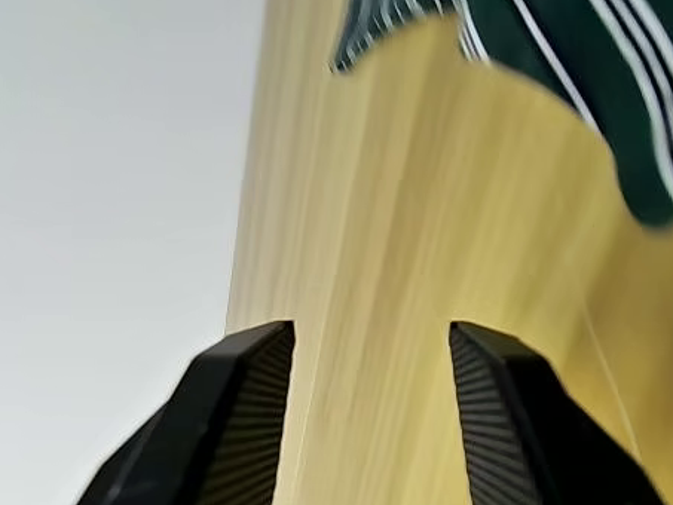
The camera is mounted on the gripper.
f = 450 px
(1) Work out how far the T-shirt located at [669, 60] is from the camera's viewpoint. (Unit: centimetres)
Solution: Approximately 12.2 cm.
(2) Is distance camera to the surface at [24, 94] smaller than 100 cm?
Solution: yes
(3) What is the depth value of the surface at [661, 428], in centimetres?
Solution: It's about 11.7 cm away.
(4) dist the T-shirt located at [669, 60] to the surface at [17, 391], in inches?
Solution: roughly 32.2 in
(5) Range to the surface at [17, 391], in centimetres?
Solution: 66.9 cm from the camera.
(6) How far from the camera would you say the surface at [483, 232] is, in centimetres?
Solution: Close to 18.5 cm.
